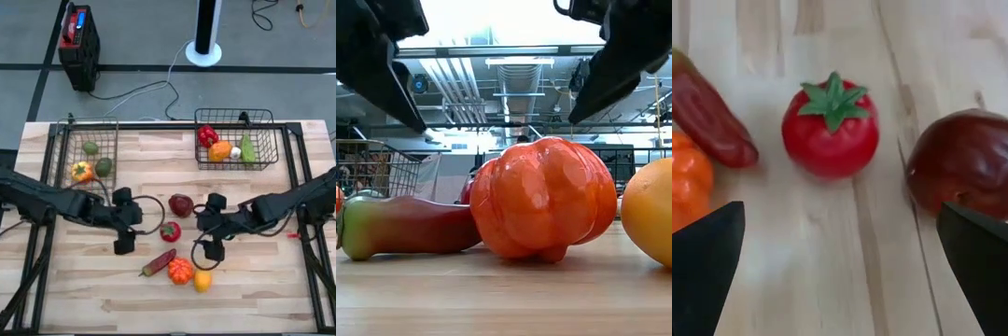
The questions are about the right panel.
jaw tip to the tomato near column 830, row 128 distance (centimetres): 8.3
